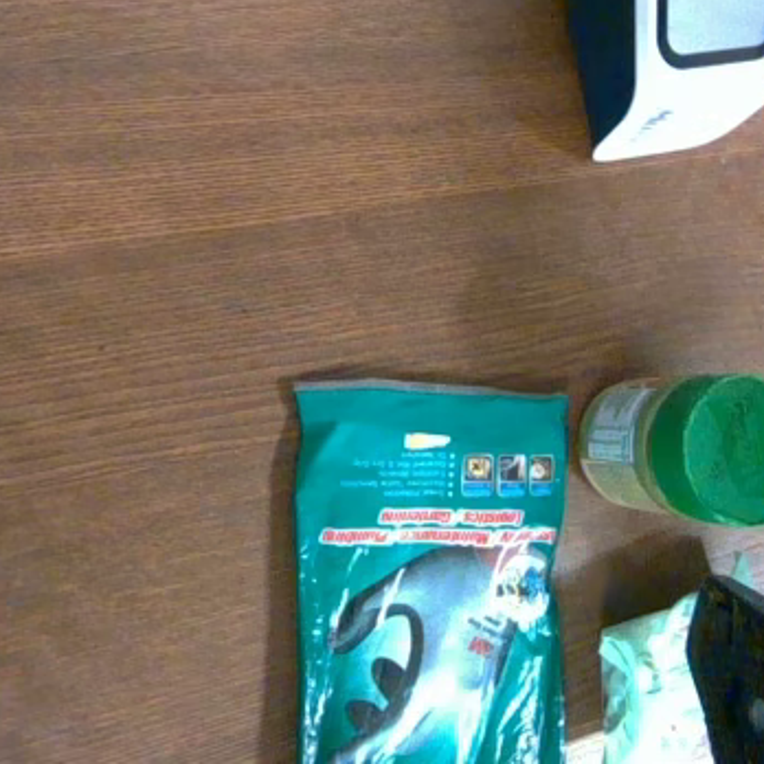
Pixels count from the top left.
Query: Compared with the jaws, is the green-lidded jar located at (x=694, y=442) on the left or the right?
A) left
B) right
Result: B) right
Query: Lateral shift needed to align the end effector with the packet located at (x=431, y=459)?
A) left 4 cm
B) right 4 cm
Result: B) right 4 cm
Query: find the forward offset of the green-lidded jar located at (x=694, y=442) from the fingertips along the gripper's axis
A) 19 cm
B) 4 cm
C) 9 cm
Result: A) 19 cm
Query: Guess how far the packet located at (x=431, y=459) is from the lens.
A) 74 cm
B) 50 cm
C) 34 cm
D) 23 cm
Result: C) 34 cm
